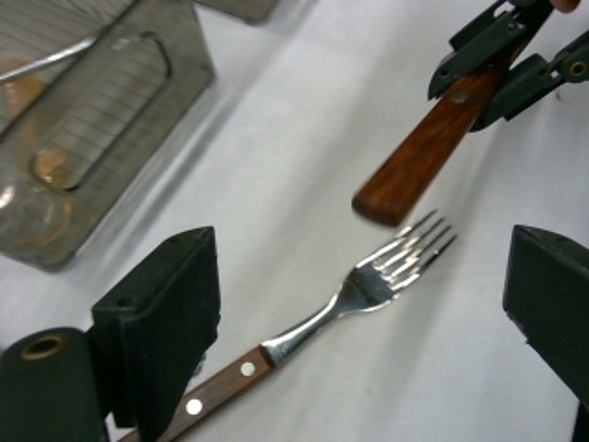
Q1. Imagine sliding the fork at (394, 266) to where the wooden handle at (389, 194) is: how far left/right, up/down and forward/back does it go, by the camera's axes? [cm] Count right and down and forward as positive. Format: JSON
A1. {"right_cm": -1.5, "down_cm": -3.1, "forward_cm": -8.4}

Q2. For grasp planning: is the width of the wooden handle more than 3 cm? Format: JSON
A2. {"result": false}

